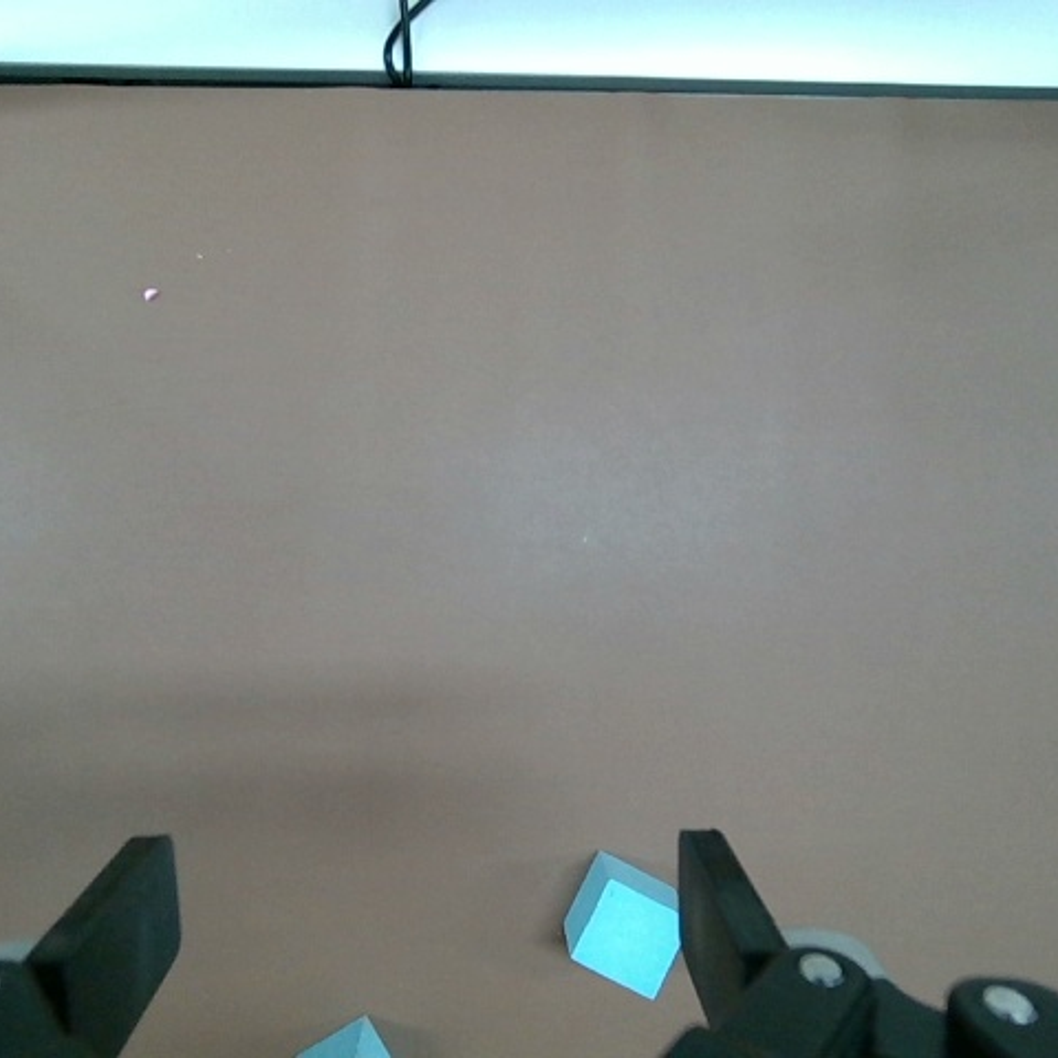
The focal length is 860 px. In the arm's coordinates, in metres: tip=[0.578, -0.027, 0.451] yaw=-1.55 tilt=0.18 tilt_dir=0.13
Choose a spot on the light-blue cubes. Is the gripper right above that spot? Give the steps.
Light-blue cubes: at (624, 926)
Spot straight below the gripper: (478, 651)
Offset right in the picture: about 0.092 m
Offset up in the picture: about -0.174 m
Picture right, in the arm's axes = (cos(yaw), sin(yaw)) = (cos(-1.55), sin(-1.55)) = (0.021, -1.000)
Picture up, in the arm's axes = (-sin(yaw), cos(yaw)) = (1.000, 0.021)
Move = offset right * picture right + offset up * picture up = 0.092 * (0.021, -1.000) + (-0.174) * (1.000, 0.021) = (-0.172, -0.096) m
Target = tip + move = (0.578, -0.027) + (-0.172, -0.096) = (0.406, -0.123) m
Length of the move = sqrt((-0.172)^2 + (-0.096)^2) = 0.197 m
Lined up (within 0.02 m)? 0.197 >= 0.02, so no
